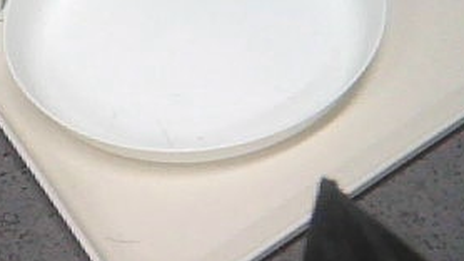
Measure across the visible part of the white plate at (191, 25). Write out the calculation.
Physical size ≈ 17.9 cm
Edge pixels: (4, 26), (383, 26)
Size in the image = 383 − 4 = 379 px
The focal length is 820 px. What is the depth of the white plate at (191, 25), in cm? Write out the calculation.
Distance from the camera = focal length × physical size / size in the image = 820 × 17.9 / 379 = 38.7 cm
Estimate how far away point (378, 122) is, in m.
0.354
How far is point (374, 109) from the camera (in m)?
0.359
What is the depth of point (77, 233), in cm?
32.2
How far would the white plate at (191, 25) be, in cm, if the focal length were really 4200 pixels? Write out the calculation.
Distance from the camera = focal length × physical size / size in the image = 4200 × 17.9 / 379 = 198.4 cm
